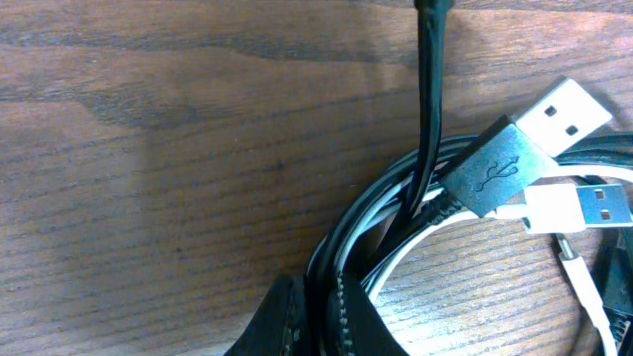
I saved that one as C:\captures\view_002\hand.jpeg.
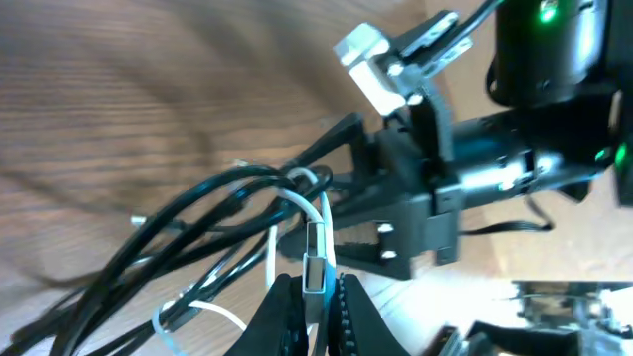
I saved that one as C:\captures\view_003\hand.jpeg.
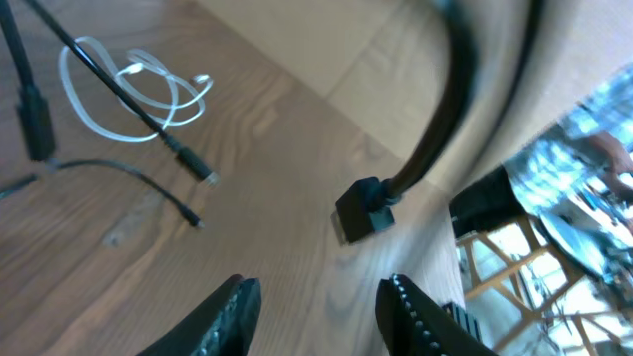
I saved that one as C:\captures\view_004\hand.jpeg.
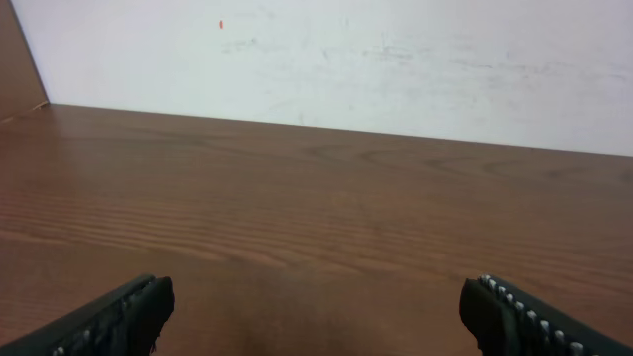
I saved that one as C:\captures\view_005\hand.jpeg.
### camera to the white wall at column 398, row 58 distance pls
54.6 centimetres

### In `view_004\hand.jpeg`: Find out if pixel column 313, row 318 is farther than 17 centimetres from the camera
yes

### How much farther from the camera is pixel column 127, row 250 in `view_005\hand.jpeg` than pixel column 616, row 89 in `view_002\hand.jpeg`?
21.2 centimetres

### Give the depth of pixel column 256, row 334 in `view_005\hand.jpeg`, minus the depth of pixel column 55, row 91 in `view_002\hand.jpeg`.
17.0 centimetres

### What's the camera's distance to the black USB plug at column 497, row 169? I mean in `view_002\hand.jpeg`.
8.0 centimetres

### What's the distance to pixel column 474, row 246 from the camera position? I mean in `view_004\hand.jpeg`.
202.4 centimetres

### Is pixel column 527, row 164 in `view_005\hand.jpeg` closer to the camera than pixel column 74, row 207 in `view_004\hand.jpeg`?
no

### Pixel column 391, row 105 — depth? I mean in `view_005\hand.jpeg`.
58.9 centimetres

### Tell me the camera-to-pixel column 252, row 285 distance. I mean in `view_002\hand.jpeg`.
9.8 centimetres

